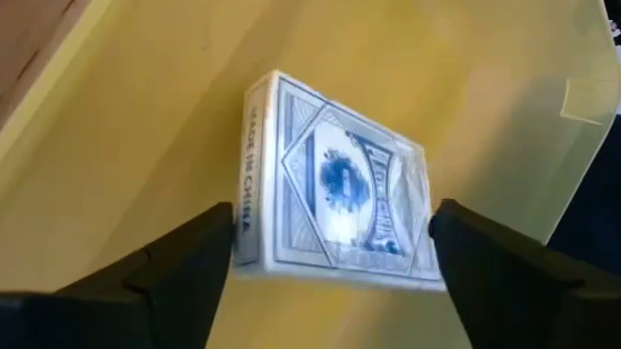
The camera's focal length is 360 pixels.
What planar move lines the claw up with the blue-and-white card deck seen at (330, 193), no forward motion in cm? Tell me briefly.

It needs 0.1 centimeters left and 0.5 centimeters up.

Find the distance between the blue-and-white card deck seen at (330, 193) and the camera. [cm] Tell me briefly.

The blue-and-white card deck seen at (330, 193) sits about 11.2 centimeters away.

